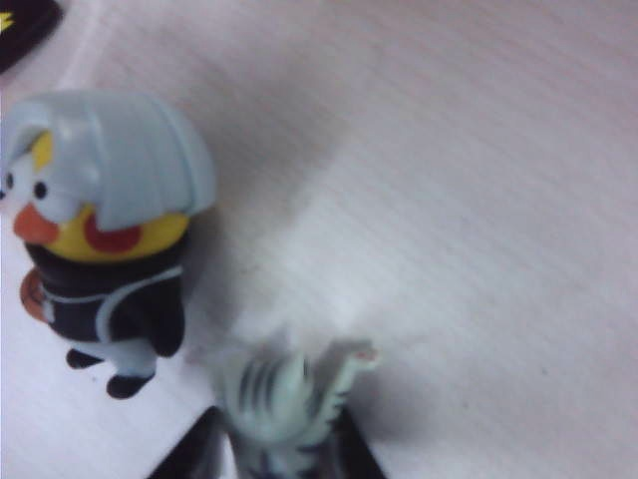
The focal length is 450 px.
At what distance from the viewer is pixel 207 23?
0.091 m

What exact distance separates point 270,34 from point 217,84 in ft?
0.047

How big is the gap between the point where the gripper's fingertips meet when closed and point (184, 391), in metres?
0.024

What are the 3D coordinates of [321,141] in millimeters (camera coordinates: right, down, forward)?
(-1, -19, 88)

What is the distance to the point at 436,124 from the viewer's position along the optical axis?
8.2 centimetres

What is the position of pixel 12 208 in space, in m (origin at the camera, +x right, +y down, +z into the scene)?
(-0.074, -0.007, 0.108)

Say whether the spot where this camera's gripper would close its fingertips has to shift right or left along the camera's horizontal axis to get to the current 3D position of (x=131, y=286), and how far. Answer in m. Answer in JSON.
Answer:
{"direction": "left", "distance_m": 0.026}

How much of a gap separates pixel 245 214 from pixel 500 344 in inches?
2.18

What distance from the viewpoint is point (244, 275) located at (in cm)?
9.5

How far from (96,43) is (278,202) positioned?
0.173 feet

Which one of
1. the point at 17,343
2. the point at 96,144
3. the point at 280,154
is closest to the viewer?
the point at 96,144

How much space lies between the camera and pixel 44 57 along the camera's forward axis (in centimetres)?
10.1

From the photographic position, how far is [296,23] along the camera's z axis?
8.6cm

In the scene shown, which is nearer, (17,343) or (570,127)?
(570,127)

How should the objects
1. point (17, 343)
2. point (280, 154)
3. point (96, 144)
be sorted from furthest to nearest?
point (17, 343), point (280, 154), point (96, 144)

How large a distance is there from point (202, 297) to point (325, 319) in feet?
0.090

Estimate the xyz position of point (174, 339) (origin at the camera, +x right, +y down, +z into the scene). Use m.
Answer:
(-0.029, 0.020, 0.088)

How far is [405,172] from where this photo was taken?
0.085 meters

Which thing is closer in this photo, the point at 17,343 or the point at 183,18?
the point at 183,18

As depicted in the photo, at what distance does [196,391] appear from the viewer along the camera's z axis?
101 millimetres

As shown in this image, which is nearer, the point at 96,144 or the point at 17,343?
the point at 96,144

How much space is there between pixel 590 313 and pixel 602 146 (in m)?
0.029

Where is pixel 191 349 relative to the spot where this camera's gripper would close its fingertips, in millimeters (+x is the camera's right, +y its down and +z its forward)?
(-20, -13, 5)

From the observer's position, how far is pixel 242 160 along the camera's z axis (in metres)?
0.092

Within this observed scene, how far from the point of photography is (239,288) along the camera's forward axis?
0.314 feet

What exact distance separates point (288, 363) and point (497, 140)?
0.180 ft
